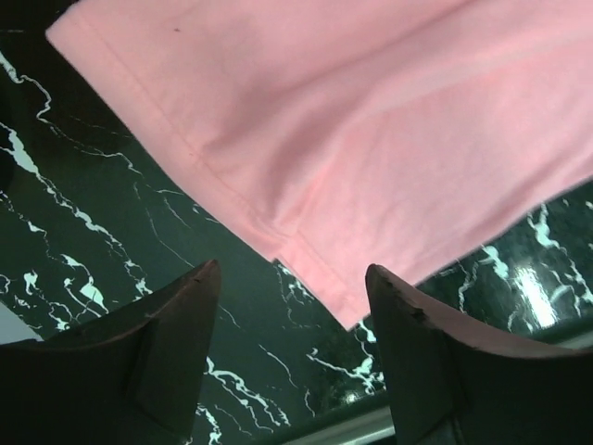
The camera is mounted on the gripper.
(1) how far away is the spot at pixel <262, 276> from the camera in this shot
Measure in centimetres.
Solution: 26.1
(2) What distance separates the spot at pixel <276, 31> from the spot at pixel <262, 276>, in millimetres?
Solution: 157
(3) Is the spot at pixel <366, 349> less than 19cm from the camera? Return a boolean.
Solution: False
